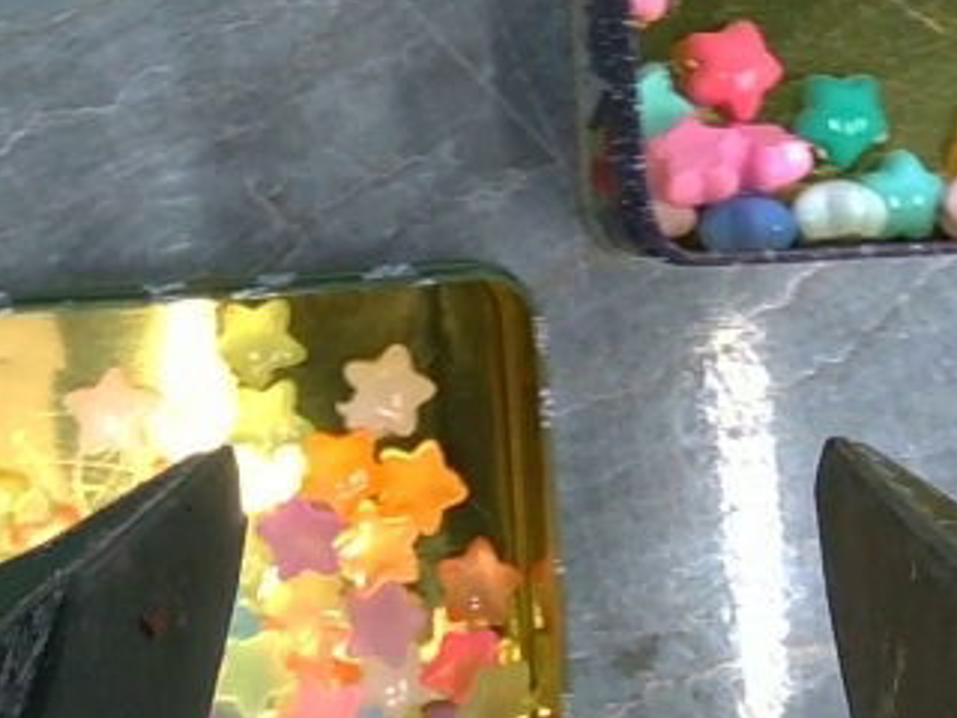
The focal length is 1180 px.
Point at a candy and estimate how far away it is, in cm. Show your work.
Location: (841, 157)
Opposite edges: (841, 76), (841, 169)
Span in the image = 169 − 76 = 93 px
Actual span ≈ 2.3 cm
Depth = focal length × actual span / span in the image = 1180 × 2.3 / 93 = 29.2 cm
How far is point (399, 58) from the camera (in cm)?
28.9
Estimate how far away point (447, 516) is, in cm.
29.1
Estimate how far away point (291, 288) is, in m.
0.24
